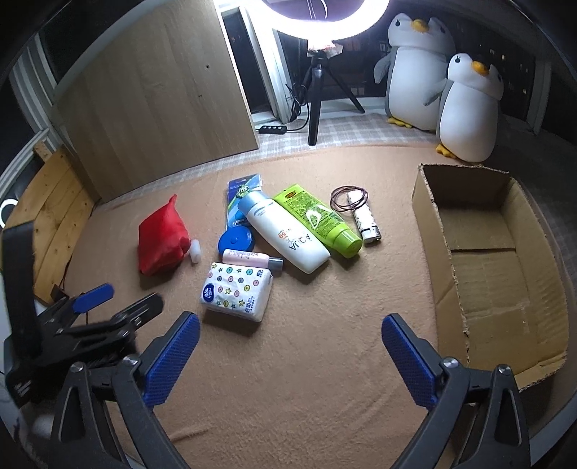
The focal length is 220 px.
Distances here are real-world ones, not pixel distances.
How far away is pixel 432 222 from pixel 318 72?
344 millimetres

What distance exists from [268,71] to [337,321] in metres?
0.49

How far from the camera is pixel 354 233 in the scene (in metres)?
0.24

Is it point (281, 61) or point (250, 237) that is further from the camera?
point (281, 61)

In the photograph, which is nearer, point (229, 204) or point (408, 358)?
point (408, 358)

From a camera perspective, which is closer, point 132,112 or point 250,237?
point 250,237

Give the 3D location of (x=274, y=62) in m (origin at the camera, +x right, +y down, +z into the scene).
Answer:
(-0.033, -0.404, 0.353)

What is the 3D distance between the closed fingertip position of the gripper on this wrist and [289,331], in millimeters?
106

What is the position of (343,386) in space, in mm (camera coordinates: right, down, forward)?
(51, 130, 181)

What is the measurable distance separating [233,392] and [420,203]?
0.30 metres

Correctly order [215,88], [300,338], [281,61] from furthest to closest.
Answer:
[281,61]
[215,88]
[300,338]

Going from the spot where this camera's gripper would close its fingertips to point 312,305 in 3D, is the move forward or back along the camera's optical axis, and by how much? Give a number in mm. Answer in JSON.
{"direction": "forward", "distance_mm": 104}

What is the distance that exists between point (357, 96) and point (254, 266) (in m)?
0.51

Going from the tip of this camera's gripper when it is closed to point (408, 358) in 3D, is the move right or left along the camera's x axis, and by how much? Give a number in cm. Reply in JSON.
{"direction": "right", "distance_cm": 4.9}

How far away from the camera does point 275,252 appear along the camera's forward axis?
0.915 feet

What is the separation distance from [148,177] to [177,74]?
0.929ft

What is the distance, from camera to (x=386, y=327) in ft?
0.34

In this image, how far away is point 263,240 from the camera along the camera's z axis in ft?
0.96

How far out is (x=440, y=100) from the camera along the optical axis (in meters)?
0.26

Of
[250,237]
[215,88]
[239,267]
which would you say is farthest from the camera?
[215,88]

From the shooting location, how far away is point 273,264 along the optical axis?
0.838 ft

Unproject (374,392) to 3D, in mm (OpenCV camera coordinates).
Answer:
(81, 134, 170)

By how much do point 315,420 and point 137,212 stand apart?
523 millimetres

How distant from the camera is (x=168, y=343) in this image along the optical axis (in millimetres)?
78

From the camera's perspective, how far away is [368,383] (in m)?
0.18

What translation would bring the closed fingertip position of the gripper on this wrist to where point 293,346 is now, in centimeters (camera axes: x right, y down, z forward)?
(0.3, 6.1, 8.5)

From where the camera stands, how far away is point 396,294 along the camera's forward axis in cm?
21.7
